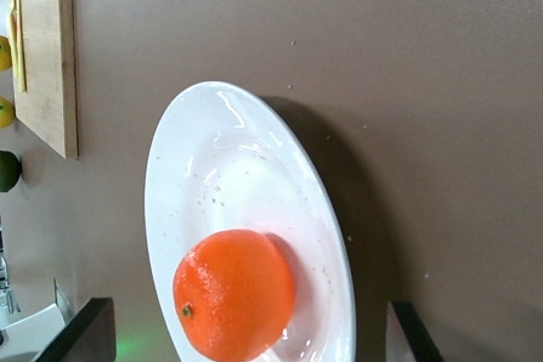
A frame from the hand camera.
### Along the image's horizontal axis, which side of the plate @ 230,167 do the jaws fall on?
Right.

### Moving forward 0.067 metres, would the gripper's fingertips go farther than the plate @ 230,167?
No.

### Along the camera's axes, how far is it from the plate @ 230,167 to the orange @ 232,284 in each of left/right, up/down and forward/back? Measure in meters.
Right: 0.009 metres, down: 0.060 metres, back: 0.069 metres.

